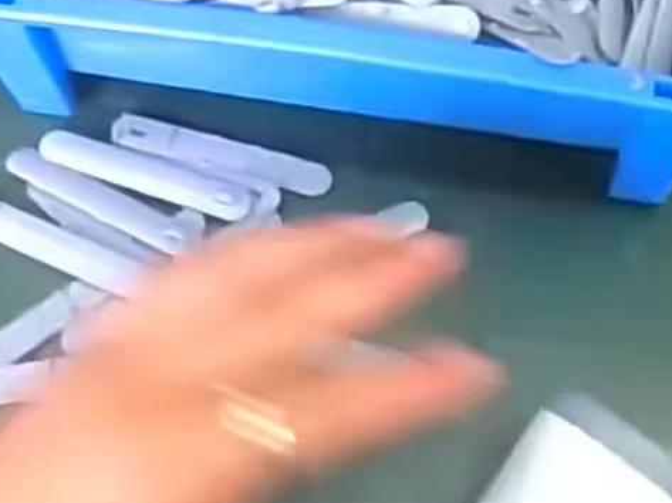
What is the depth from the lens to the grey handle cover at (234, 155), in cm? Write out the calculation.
Opposite edges: (111, 126), (330, 187)
Actual span across the line of sight ≈ 9.7 cm
Apparent span = √((330 - 111)² + (187 - 126)²) = 227 px
Focal length ≈ 1040 px
Depth = focal length × actual span / apparent span = 1040 × 9.7 / 227 = 44.4 cm
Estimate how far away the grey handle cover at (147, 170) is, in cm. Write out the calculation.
Opposite edges: (39, 139), (253, 210)
Actual span across the line of sight ≈ 9.4 cm
Apparent span = √((253 - 39)² + (210 - 139)²) = 225 px
Depth = focal length × actual span / apparent span = 1040 × 9.4 / 225 = 43.4 cm
